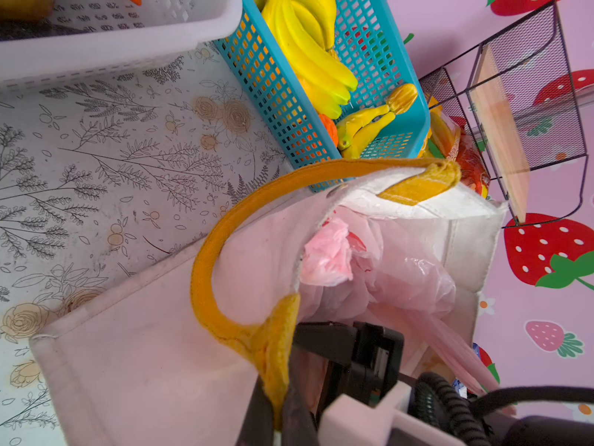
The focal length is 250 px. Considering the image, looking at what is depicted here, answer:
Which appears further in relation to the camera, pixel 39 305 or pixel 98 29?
pixel 98 29

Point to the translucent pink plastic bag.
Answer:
[394,278]

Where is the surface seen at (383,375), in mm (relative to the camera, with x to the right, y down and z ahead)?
(51, 85, 149)

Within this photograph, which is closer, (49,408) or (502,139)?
(49,408)

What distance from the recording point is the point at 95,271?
0.22 m

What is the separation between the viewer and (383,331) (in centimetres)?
15.3

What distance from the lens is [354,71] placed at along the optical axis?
44.8 centimetres

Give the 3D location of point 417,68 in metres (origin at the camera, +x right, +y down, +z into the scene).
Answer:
(0.278, -0.334, 0.619)

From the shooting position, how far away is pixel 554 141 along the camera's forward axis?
2.333ft

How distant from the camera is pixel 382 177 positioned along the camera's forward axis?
13.5 cm

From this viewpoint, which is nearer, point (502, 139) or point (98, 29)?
point (98, 29)

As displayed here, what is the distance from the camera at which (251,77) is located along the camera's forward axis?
0.31 metres

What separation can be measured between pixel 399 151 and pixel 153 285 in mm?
389

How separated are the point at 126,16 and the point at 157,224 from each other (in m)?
0.20

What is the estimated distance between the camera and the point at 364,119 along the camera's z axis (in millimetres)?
442

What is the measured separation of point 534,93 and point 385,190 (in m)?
0.82

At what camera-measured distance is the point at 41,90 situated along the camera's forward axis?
19.8 centimetres

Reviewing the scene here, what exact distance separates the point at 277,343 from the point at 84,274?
23.2 cm
